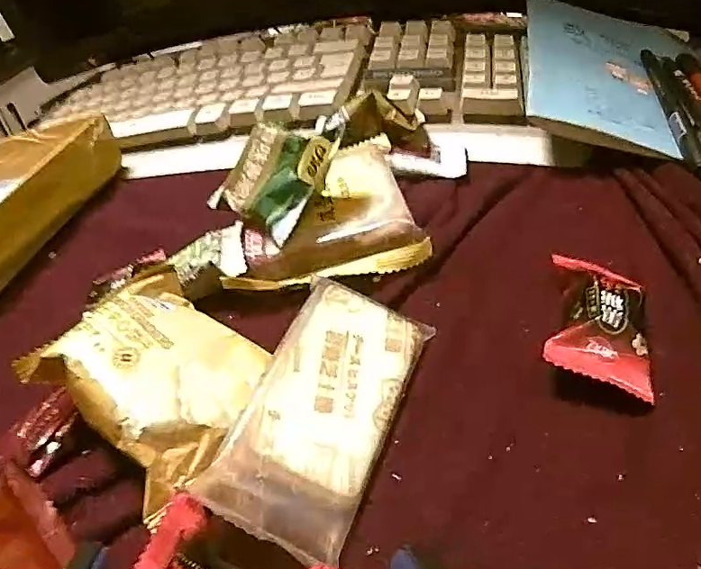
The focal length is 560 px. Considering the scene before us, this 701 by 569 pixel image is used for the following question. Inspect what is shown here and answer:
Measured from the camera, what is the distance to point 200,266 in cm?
20.9

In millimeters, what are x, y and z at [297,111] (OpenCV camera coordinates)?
(-29, -110, 338)

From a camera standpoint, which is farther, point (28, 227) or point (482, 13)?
point (482, 13)

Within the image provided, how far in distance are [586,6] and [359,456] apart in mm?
374

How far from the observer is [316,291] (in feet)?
0.59

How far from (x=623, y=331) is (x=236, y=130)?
27.0cm

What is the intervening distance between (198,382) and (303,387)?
0.03 metres

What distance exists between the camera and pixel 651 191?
0.24 meters

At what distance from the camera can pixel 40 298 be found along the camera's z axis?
0.834 feet

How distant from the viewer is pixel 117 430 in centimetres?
14.1

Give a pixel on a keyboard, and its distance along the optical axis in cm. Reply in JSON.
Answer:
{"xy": [280, 70], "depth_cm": 37.4}

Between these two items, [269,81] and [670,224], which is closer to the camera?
[670,224]

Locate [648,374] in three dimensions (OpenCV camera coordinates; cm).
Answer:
(9.4, 2.2, 15.6)

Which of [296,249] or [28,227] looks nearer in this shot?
[296,249]

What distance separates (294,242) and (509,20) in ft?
0.95

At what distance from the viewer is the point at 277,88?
35.3 cm

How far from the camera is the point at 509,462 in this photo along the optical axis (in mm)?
144

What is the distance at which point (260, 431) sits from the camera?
142mm

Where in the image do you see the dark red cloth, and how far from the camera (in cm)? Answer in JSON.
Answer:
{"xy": [550, 511], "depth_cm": 13.1}
